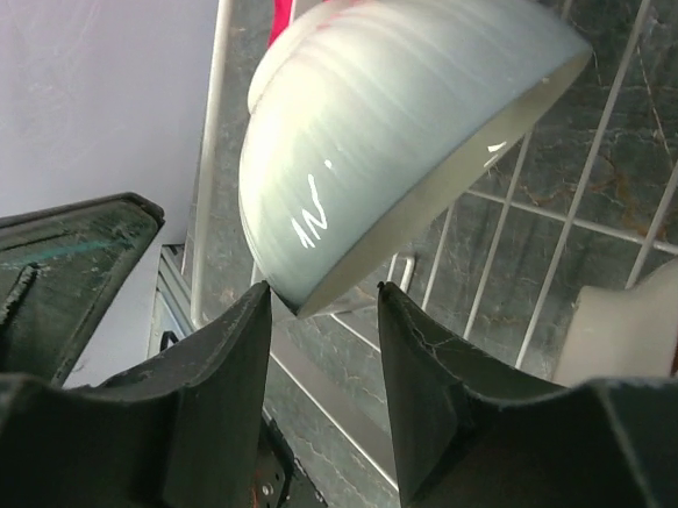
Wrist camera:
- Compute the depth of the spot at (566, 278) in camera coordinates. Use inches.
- 8.3 inches
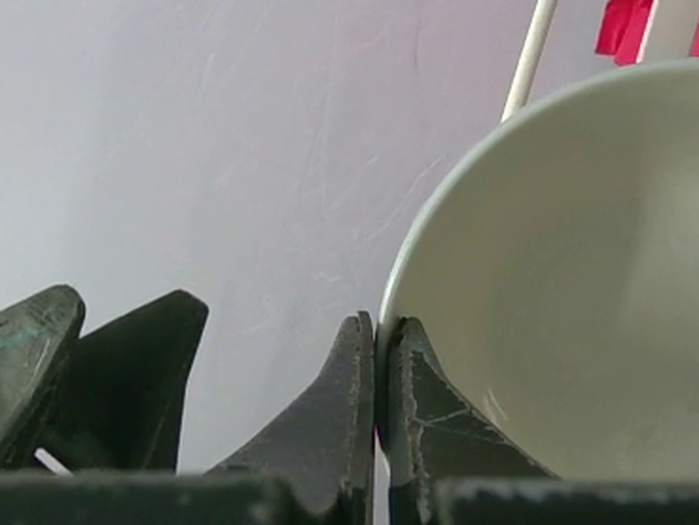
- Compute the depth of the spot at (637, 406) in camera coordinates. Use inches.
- 7.0 inches
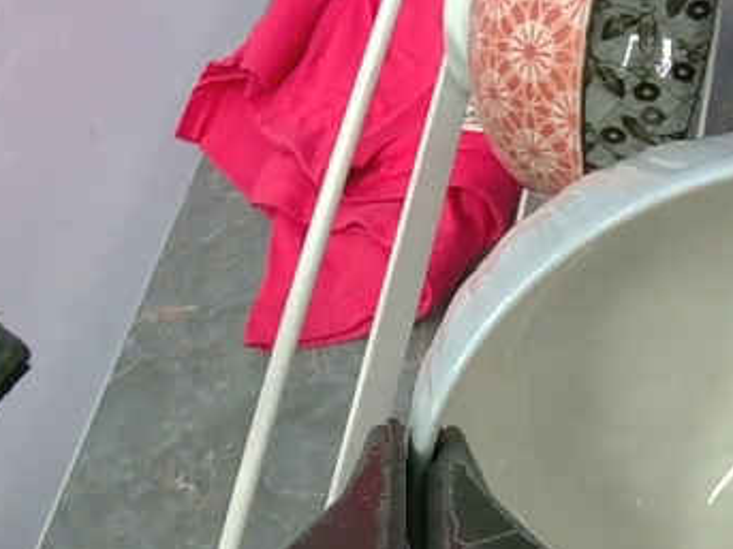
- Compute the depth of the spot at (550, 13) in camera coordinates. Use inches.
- 7.6 inches
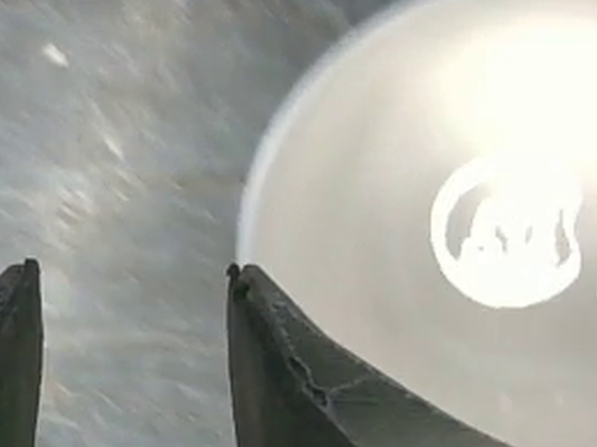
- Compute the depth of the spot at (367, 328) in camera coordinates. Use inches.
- 9.1 inches
